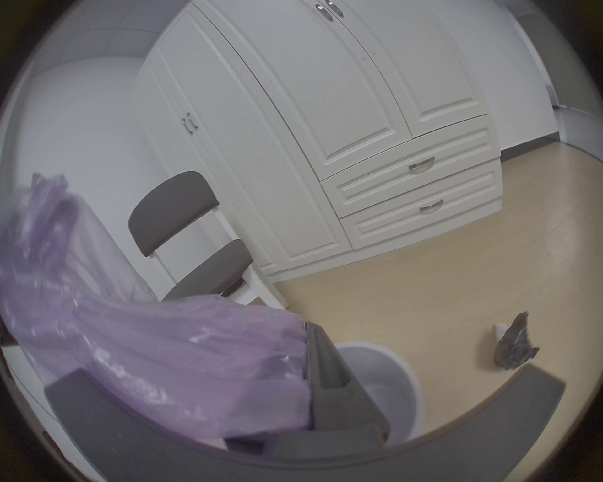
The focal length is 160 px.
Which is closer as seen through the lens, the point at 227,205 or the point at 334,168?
the point at 334,168

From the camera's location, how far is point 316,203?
2.294 feet

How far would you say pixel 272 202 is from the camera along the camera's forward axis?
749 mm

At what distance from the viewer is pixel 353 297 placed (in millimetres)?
639

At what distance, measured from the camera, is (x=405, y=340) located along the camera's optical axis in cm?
38.5

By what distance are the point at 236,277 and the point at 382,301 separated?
0.515 m

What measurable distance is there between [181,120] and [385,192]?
3.474 feet

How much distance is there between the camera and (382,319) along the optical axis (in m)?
0.488

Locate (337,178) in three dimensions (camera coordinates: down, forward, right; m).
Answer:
(-0.248, 0.614, 0.142)

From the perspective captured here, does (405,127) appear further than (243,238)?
No

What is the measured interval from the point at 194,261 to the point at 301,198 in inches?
35.65

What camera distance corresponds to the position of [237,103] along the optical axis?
0.530 m

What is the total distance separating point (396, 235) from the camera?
2.231 feet

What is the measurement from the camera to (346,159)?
1.858 ft

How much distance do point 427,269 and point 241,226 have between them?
2.999 ft

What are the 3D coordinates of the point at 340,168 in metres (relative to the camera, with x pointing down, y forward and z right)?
(-0.282, 0.592, 0.149)

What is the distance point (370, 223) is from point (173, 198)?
82.0cm

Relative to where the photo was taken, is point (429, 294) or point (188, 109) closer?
point (429, 294)

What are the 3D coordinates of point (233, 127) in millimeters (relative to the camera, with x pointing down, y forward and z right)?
(-498, 590, -297)

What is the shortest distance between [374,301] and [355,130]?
0.637m

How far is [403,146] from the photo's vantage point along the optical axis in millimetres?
480
